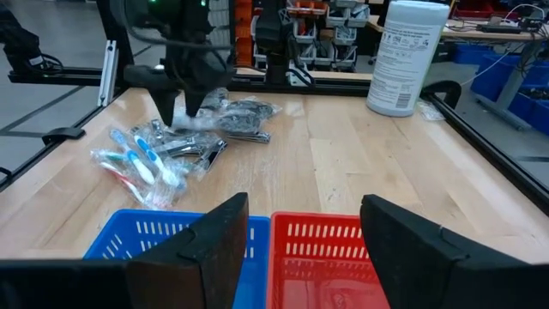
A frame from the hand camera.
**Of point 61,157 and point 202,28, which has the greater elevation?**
Point 202,28.

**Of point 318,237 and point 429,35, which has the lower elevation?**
Point 318,237.

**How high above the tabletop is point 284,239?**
3.1 cm.

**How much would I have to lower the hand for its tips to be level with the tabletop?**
18.0 cm.

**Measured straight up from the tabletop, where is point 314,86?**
1.7 cm.

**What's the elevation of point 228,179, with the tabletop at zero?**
0.0 cm.

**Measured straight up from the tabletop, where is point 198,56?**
14.5 cm.

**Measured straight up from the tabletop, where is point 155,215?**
5.6 cm.

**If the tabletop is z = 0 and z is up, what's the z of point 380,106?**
1.9 cm.

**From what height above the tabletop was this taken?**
25.6 cm.

